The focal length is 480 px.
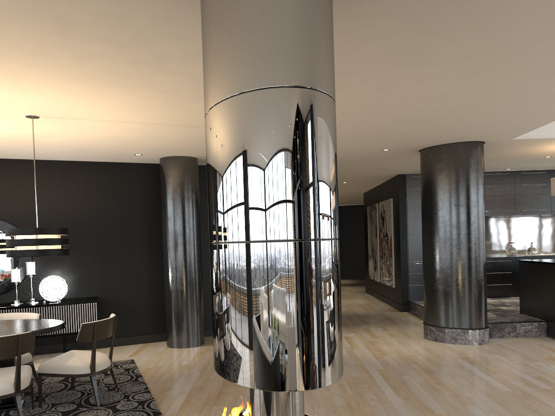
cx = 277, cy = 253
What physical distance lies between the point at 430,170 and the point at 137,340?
4940 mm

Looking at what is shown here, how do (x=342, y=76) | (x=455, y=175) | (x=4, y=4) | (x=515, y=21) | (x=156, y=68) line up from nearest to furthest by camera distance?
(x=4, y=4), (x=515, y=21), (x=156, y=68), (x=342, y=76), (x=455, y=175)

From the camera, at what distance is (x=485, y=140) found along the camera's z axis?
636cm

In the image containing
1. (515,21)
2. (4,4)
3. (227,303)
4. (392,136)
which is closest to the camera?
(227,303)

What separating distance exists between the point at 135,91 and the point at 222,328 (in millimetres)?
2598

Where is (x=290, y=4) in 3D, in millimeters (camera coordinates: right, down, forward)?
(49, -958, 1834)

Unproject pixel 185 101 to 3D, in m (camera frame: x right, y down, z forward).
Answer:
(-0.81, -1.34, 4.18)

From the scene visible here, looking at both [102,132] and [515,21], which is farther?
[102,132]

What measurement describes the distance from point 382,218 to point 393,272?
1.45 m

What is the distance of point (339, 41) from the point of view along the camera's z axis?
3026mm

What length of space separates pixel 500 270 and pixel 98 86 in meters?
8.35

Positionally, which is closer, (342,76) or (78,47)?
(78,47)

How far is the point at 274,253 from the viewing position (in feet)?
6.11

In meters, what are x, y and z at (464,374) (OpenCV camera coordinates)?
(1.99, 1.29, 5.10)

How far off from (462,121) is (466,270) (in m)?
2.13

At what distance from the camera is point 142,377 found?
5326 mm

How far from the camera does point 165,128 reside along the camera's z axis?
202 inches

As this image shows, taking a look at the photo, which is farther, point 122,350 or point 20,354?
point 122,350

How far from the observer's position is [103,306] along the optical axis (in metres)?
7.04

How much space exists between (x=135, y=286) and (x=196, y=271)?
41.2 inches

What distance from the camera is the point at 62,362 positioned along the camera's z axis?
4426mm

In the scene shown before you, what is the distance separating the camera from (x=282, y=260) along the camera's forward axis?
1.86 m

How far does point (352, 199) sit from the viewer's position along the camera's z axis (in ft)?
49.2
